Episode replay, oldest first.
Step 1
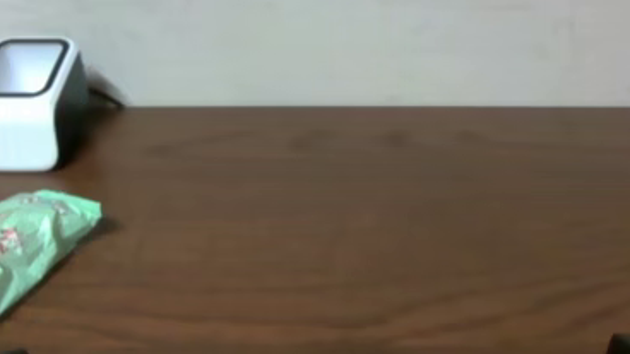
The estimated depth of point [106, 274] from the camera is 36.4 centimetres.
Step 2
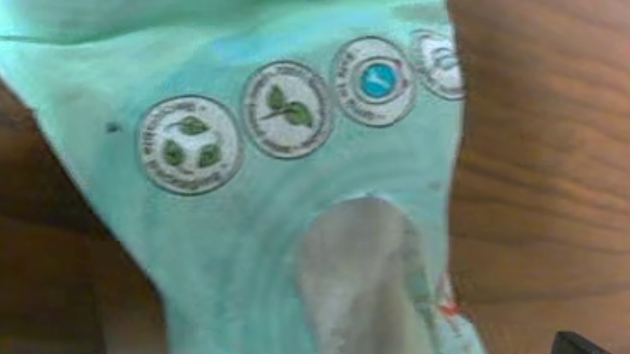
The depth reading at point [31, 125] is 9.4 centimetres.
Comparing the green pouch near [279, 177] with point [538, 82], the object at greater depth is point [538, 82].
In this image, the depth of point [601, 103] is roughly 18.5 centimetres.
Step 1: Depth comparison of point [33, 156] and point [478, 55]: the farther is point [478, 55].
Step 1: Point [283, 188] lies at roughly 46.3 centimetres from the camera.
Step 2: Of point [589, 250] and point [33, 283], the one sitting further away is point [589, 250].
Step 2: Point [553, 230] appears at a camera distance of 17.7 centimetres.
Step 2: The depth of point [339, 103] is 8.4 centimetres.
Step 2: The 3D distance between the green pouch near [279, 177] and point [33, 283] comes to 5.1 centimetres.
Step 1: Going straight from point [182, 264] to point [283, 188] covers 11.9 centimetres.
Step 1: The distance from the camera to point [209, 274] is 36.5 centimetres.
